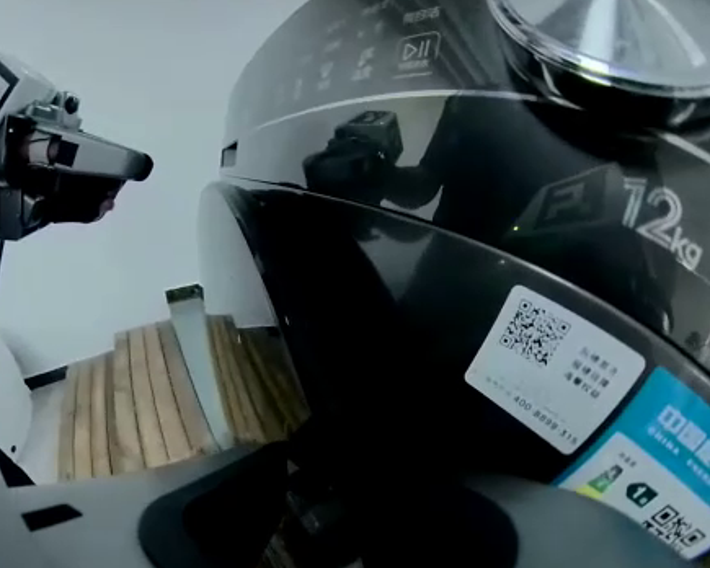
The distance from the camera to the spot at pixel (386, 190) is 3.5 in.
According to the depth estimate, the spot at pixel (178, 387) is 32.0 in from the camera.
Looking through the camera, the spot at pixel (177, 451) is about 22.8 in away.
